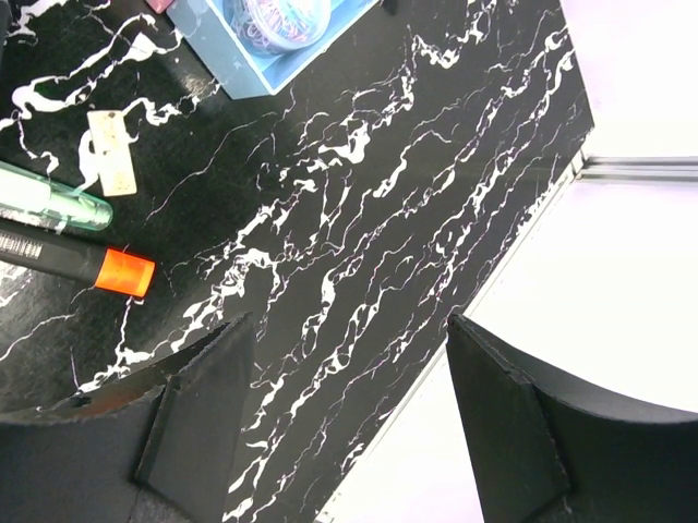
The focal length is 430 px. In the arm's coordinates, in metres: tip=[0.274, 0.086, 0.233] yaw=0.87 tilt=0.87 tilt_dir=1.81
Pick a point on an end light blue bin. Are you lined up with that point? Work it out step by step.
End light blue bin: pixel (248, 75)
Going straight down, the gripper lands at: (187, 244)
Offset right in the picture ≈ 0.033 m
Offset up in the picture ≈ 0.116 m
Picture right, in the arm's axes = (cos(yaw), sin(yaw)) = (cos(0.87), sin(0.87)) = (0.645, 0.764)
Picture up, in the arm's axes = (-sin(yaw), cos(yaw)) = (-0.764, 0.645)
Move = offset right × picture right + offset up × picture up = 0.033 × (0.645, 0.764) + 0.116 × (-0.764, 0.645) = (-0.067, 0.100) m
Goal = tip + move = (0.274, 0.086) + (-0.067, 0.100) = (0.207, 0.186) m
Length of the move = √((-0.067)² + 0.100²) = 0.120 m
Lined up (within 0.02 m)? 0.120 ≥ 0.02, so no
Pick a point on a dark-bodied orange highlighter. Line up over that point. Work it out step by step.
Dark-bodied orange highlighter: pixel (105, 267)
Going straight down, the gripper lands at: (187, 244)
Offset right in the picture ≈ -0.059 m
Offset up in the picture ≈ -0.008 m
Picture right, in the arm's axes = (cos(yaw), sin(yaw)) = (cos(0.87), sin(0.87)) = (0.645, 0.764)
Picture up, in the arm's axes = (-sin(yaw), cos(yaw)) = (-0.764, 0.645)
Move = offset right × picture right + offset up × picture up = -0.059 × (0.645, 0.764) + (-0.008) × (-0.764, 0.645) = (-0.032, -0.050) m
Goal = tip + move = (0.274, 0.086) + (-0.032, -0.050) = (0.242, 0.036) m
Length of the move = √((-0.032)² + (-0.050)²) = 0.059 m
Lined up already (within 0.02 m)? 0.059 ≥ 0.02, so no
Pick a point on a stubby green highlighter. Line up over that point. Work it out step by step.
Stubby green highlighter: pixel (29, 193)
Going straight down, the gripper lands at: (187, 244)
Offset right in the picture ≈ -0.094 m
Offset up in the picture ≈ 0.043 m
Picture right, in the arm's axes = (cos(yaw), sin(yaw)) = (cos(0.87), sin(0.87)) = (0.645, 0.764)
Picture up, in the arm's axes = (-sin(yaw), cos(yaw)) = (-0.764, 0.645)
Move = offset right × picture right + offset up × picture up = -0.094 × (0.645, 0.764) + 0.043 × (-0.764, 0.645) = (-0.093, -0.044) m
Goal = tip + move = (0.274, 0.086) + (-0.093, -0.044) = (0.181, 0.042) m
Length of the move = √((-0.093)² + (-0.044)²) = 0.103 m
Lined up already (within 0.02 m)? 0.103 ≥ 0.02, so no
